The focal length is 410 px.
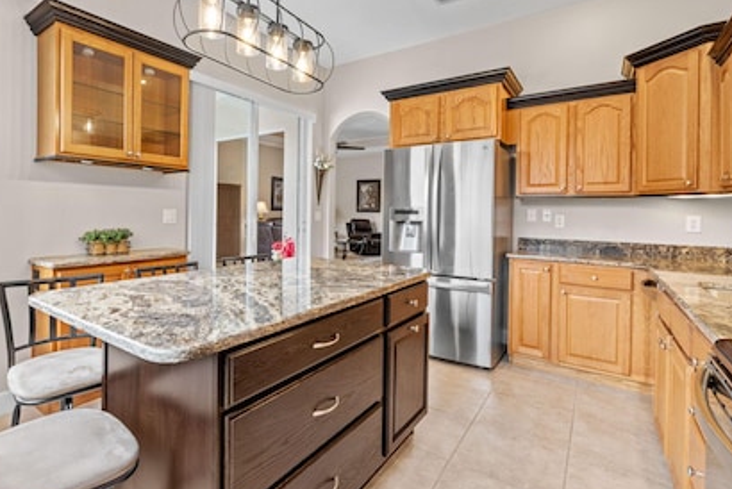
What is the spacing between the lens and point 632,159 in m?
3.45

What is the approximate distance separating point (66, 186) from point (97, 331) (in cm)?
190

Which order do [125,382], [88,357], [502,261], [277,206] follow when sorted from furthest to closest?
[277,206]
[502,261]
[88,357]
[125,382]

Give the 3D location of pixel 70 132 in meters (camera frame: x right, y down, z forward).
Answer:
(-1.76, -0.66, 2.10)

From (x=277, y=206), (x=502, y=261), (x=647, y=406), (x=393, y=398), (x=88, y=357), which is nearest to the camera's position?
(x=88, y=357)

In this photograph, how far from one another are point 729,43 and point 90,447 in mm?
3590

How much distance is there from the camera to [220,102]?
3732 mm

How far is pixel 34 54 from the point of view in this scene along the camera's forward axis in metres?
2.10

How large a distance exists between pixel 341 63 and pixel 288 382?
4.46m

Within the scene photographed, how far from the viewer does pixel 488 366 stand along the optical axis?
3.60 m

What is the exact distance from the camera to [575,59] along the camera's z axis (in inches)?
150

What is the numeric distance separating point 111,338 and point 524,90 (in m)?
4.01

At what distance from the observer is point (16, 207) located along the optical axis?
2104 mm

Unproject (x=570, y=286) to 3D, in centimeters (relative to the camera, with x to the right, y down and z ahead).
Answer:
(145, 28, 348)

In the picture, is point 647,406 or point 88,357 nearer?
point 88,357

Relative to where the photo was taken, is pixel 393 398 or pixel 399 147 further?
pixel 399 147

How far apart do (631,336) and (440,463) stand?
184 centimetres

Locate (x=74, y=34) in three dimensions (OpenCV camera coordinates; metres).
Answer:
(-1.73, -1.24, 2.04)

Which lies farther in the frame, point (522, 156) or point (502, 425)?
point (522, 156)

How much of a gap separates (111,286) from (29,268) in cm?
117

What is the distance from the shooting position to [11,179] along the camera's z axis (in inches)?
81.4

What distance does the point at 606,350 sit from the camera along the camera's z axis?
11.2ft

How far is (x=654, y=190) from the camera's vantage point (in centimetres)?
330
